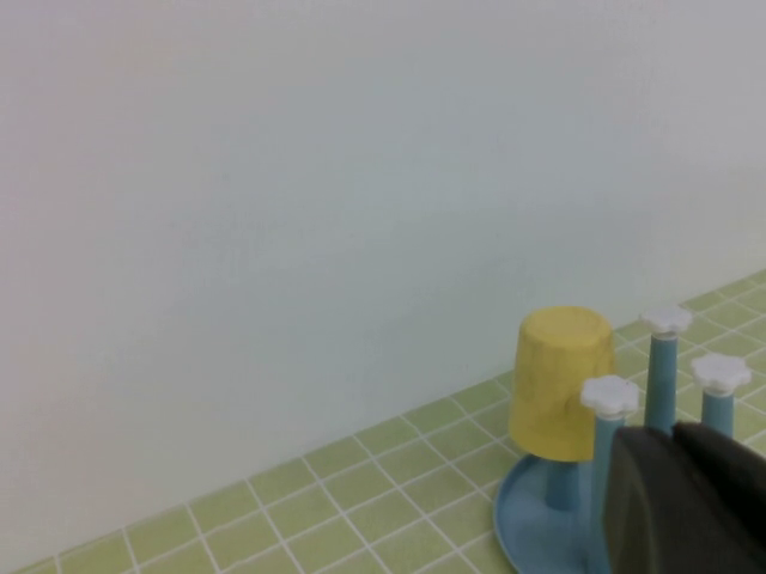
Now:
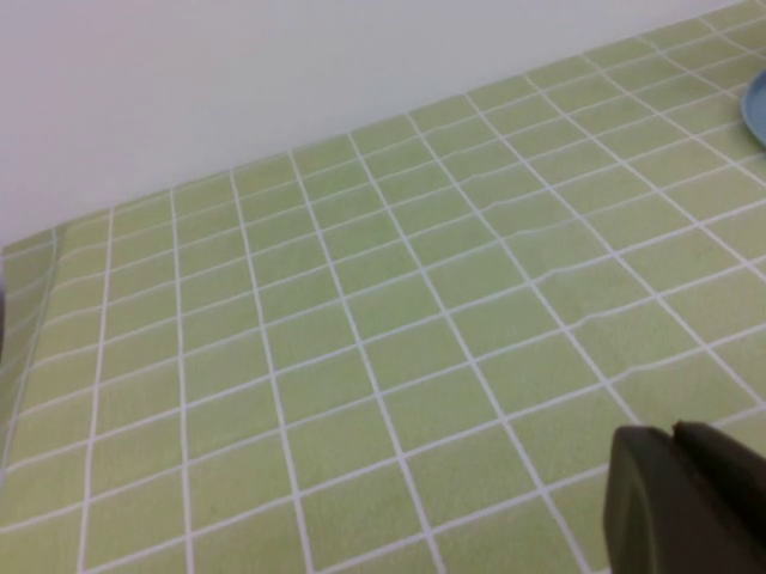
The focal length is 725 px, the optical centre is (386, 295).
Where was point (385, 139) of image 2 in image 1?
[165, 540]
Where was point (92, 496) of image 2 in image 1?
out of view
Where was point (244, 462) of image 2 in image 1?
out of view
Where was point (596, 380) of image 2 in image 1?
out of view
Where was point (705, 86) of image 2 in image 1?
[463, 483]
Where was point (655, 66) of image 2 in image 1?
[419, 454]
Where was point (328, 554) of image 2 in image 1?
out of view
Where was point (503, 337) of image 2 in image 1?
out of view
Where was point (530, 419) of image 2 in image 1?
out of view
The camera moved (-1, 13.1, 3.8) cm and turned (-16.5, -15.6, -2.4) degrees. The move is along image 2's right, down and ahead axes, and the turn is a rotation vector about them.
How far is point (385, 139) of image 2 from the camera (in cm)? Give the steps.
Same point in image 1: (165, 540)
Lens distortion: small
Corrected for the turn = (165, 540) rotated by (16.5, 15.6, 2.4) degrees = (371, 311)
Shift in y = 311 - 139 = 172 px
Pixels from centre = 311 - 295 = 16 px
Depth = (focal length * move down - pixels from centre * move ahead) / shift = (725 * 13.1 - 16 * 3.8) / 172 = (9497.5 - 60.8) / 172 = 9436.7 / 172 = 54.9 cm
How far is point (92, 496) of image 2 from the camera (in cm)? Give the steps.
Same point in image 1: out of view, so can't triangulate
Depth by eye ~ 34.8 cm
